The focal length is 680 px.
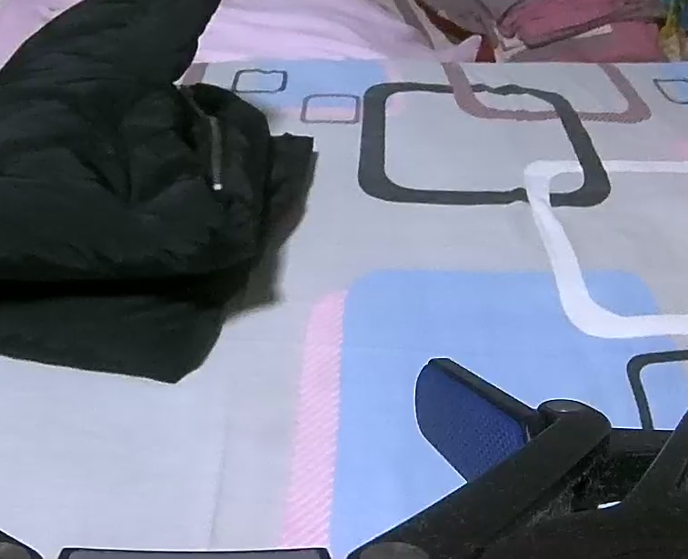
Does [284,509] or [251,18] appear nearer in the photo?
[284,509]

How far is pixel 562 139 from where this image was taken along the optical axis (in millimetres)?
582

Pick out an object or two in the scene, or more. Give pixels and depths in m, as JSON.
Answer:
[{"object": "pink blanket", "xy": [287, 23], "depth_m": 0.924}]

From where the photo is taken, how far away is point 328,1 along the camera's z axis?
1.01 m

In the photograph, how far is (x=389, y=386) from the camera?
1.164 ft

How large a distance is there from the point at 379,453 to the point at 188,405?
99 millimetres

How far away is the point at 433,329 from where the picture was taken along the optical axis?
391mm

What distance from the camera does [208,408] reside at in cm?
33.6

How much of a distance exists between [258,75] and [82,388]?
1.461 ft

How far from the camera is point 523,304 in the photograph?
40.8 centimetres

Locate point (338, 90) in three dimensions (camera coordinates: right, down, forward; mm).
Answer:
(-2, -185, 654)

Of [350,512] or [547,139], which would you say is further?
[547,139]

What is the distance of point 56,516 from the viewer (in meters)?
0.28

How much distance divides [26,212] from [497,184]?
34.5cm

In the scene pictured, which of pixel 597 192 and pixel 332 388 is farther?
pixel 597 192

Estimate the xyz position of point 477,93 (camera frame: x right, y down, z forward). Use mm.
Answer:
(138, -180, 653)

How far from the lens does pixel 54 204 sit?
15.55 inches

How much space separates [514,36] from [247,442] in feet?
4.45
